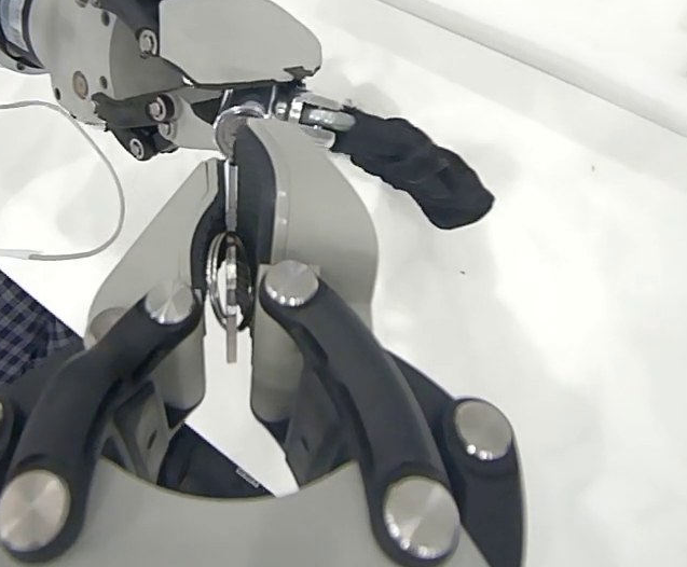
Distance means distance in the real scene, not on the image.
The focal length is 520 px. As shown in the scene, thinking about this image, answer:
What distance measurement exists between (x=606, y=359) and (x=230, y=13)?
1.161ft

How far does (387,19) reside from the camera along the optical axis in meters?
0.384

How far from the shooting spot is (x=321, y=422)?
87 millimetres

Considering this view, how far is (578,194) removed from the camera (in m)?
0.384

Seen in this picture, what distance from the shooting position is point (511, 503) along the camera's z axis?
0.245 feet

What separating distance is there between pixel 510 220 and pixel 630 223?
76 mm

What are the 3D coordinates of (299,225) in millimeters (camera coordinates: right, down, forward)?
(-9, -11, 96)

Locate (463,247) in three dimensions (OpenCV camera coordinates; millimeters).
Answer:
(86, -28, 406)

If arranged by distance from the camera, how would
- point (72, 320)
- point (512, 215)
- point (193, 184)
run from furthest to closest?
1. point (72, 320)
2. point (512, 215)
3. point (193, 184)

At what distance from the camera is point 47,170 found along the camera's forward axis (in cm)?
46.7

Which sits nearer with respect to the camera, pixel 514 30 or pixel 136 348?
pixel 136 348

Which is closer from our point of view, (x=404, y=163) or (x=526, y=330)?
(x=404, y=163)

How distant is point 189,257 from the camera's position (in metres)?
0.099

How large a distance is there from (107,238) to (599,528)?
1.464ft

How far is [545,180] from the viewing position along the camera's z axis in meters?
0.386

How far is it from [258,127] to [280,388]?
55 millimetres

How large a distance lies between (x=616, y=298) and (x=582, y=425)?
91 millimetres

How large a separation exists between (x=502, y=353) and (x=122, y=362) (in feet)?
1.207

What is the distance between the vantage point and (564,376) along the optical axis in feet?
1.339

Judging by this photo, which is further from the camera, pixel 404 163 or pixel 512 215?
pixel 512 215

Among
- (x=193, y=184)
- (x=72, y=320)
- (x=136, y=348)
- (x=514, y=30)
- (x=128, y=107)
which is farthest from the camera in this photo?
(x=72, y=320)

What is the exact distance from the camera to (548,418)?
1.360 feet

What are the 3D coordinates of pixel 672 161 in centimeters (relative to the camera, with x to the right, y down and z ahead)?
(22.0, -8.2, 36.8)
